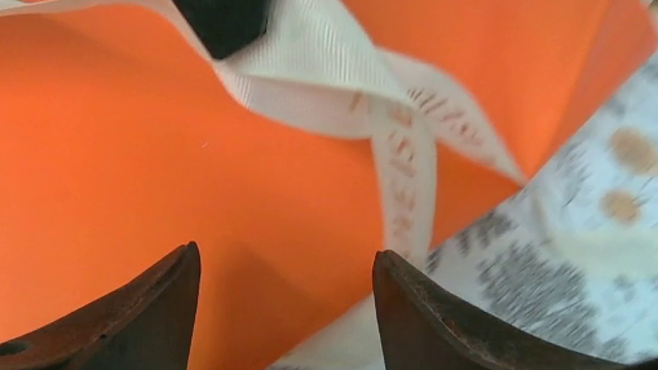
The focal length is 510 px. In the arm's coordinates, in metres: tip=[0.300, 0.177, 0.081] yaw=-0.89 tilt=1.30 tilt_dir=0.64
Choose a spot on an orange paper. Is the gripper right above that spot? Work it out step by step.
Orange paper: pixel (53, 152)
Where the gripper would land: (272, 284)
Offset right in the image ≈ -0.079 m
Offset up in the image ≈ 0.044 m
Image right, in the arm's axes = (cos(yaw), sin(yaw)) = (cos(-0.89), sin(-0.89)) = (0.629, -0.777)
Image up, in the arm's axes = (-sin(yaw), cos(yaw)) = (0.777, 0.629)
Move = offset right · image right + offset up · image up = -0.079 · (0.629, -0.777) + 0.044 · (0.777, 0.629) = (-0.016, 0.089) m
Goal = tip + move = (0.300, 0.177) + (-0.016, 0.089) = (0.284, 0.266) m
Distance to move = √((-0.016)² + 0.089²) = 0.090 m
Lined up (within 0.02 m)? 0.090 ≥ 0.02, so no
